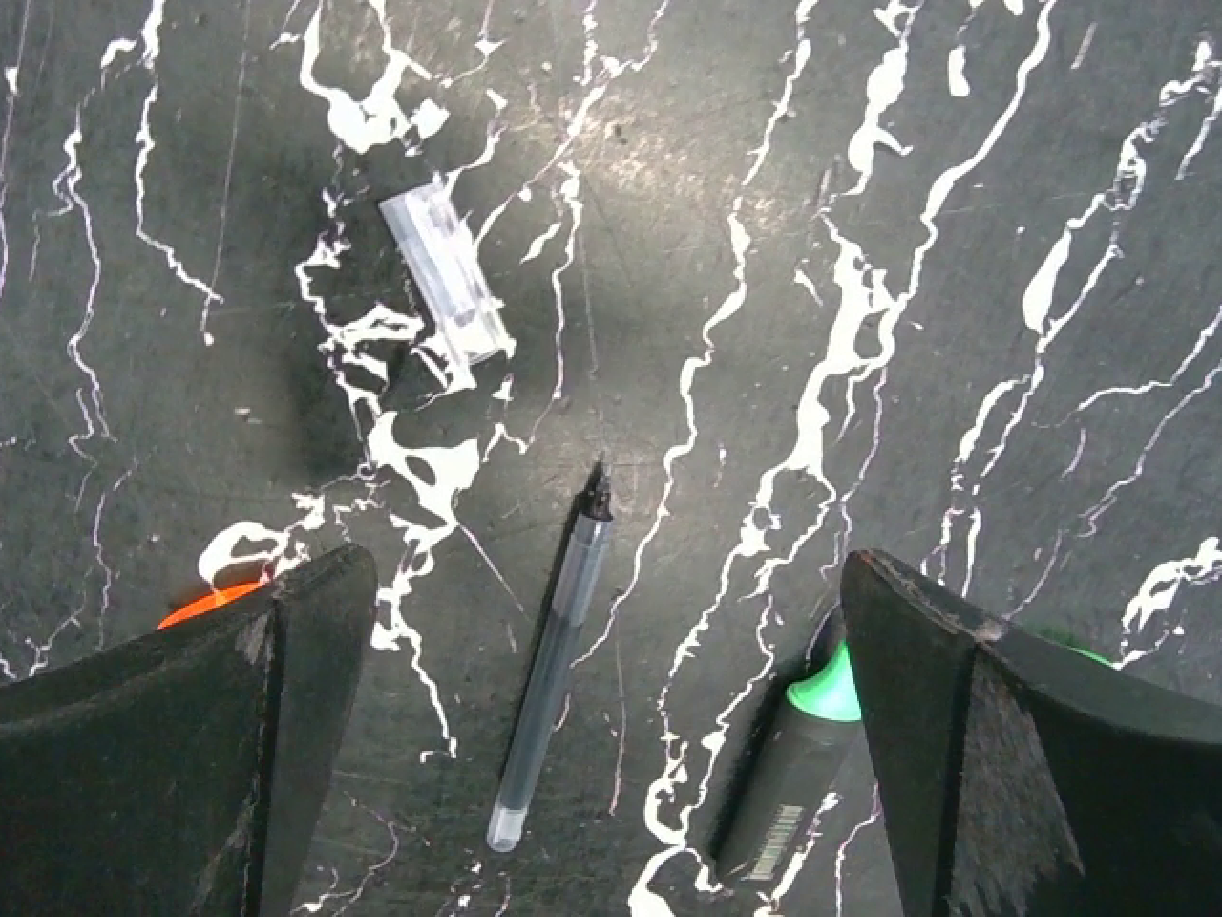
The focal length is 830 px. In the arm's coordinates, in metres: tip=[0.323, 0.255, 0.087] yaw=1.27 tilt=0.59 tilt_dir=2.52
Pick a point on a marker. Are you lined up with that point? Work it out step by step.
Marker: pixel (594, 520)
Going straight down, the gripper lands at: (558, 451)
Gap right in the image ≈ 0.008 m
Gap up in the image ≈ -0.017 m
Image right, in the arm's axes = (cos(yaw), sin(yaw)) = (cos(1.27), sin(1.27)) = (0.296, 0.955)
Image up, in the arm's axes = (-sin(yaw), cos(yaw)) = (-0.955, 0.296)
Move = gap right × image right + gap up × image up = 0.008 × (0.296, 0.955) + (-0.017) × (-0.955, 0.296) = (0.019, 0.003) m
Target = tip + move = (0.323, 0.255) + (0.019, 0.003) = (0.342, 0.258) m
Length of the move = √(0.019² + 0.003²) = 0.019 m
Lined up (within 0.02 m)? 0.019 < 0.02, so yes
